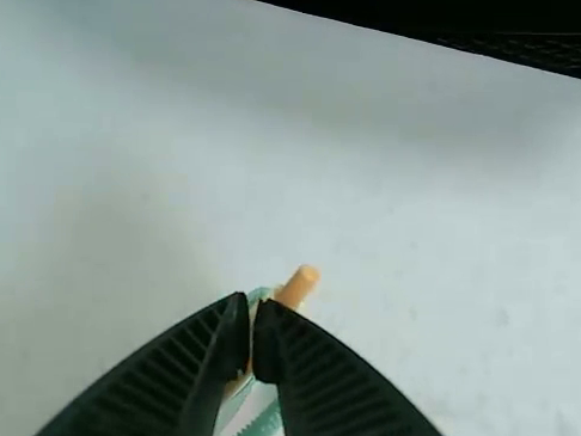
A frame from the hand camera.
### distance from camera to the surface at (347, 419)? In cm, please.
9.0 centimeters from the camera.

### distance from camera to the surface at (408, 433)? In cm, please.
8.7 centimeters from the camera.

### distance from camera to the surface at (24, 376)? In cm, please.
32.7 centimeters from the camera.

### distance from camera to the surface at (395, 145)? In cm, please.
36.6 centimeters from the camera.

### distance from camera to the surface at (62, 51)? In cm, please.
39.5 centimeters from the camera.

### distance from camera to the surface at (141, 167)? In cm, please.
36.8 centimeters from the camera.

### I want to know how far the surface at (436, 331) is from the camera. In cm, please.
About 33.1 centimeters from the camera.

